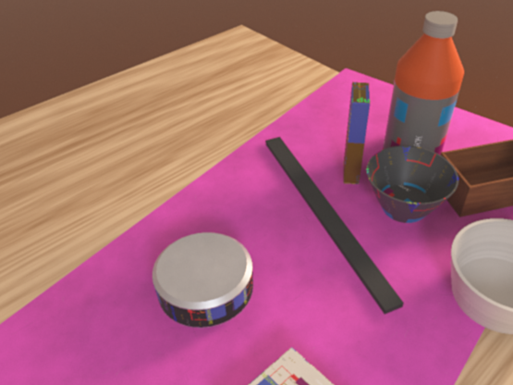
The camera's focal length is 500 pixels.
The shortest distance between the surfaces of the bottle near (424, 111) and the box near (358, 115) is 2.9 cm.
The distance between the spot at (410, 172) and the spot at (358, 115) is 9.4 cm.
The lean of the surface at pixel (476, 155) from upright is 0 deg.
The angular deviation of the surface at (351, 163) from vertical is 0 deg.
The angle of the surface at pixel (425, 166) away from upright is 24 deg.
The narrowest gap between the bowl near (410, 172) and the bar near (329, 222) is 4.1 cm.
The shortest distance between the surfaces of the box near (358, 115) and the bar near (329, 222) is 3.2 cm.
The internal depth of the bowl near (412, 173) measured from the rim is 3.8 cm.
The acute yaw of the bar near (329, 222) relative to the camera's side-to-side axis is 68 deg.
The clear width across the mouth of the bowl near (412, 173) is 8.8 cm.
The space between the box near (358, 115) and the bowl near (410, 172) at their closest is 1.2 cm.
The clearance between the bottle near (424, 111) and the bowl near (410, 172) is 0.7 cm.
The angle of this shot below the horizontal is 42 deg.
